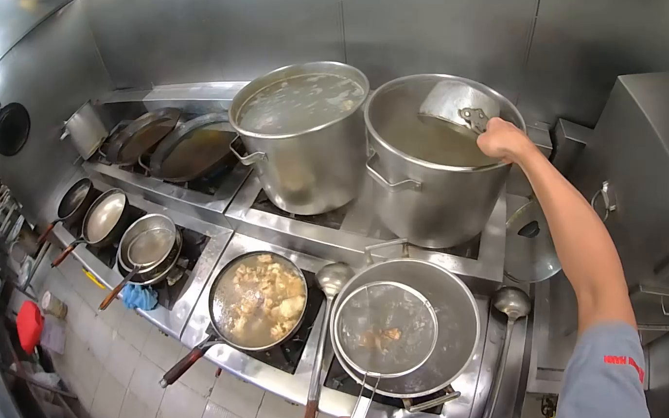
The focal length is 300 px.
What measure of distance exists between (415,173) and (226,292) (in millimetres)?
579

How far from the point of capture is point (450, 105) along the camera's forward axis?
56.6 centimetres

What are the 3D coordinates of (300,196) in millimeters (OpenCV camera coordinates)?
(-96, -35, 844)

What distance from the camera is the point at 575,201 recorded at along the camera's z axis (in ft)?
0.915

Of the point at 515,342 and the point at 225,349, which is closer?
the point at 515,342

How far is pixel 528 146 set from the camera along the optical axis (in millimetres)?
345

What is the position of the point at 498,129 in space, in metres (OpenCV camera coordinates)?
(0.249, -0.122, 0.397)

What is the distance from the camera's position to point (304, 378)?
2.232 ft

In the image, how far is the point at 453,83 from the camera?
1.865 feet

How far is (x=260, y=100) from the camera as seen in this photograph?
774mm

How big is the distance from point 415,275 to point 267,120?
20.21 inches

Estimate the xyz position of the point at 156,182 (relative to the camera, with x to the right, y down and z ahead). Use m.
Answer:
(-0.732, -0.101, 1.060)

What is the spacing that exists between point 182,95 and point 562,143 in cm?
148.8

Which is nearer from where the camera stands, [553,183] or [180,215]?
[553,183]

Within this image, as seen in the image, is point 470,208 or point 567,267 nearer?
point 567,267

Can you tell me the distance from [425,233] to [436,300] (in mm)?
188

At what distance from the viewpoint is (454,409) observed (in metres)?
0.576

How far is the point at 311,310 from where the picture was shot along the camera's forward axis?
2.618 feet

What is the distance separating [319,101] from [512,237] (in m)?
0.694

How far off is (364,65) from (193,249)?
853 mm

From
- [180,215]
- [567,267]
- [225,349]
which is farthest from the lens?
[180,215]

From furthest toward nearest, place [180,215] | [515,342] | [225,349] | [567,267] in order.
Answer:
[180,215] > [225,349] > [515,342] > [567,267]

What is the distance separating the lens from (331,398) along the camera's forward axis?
65.1cm
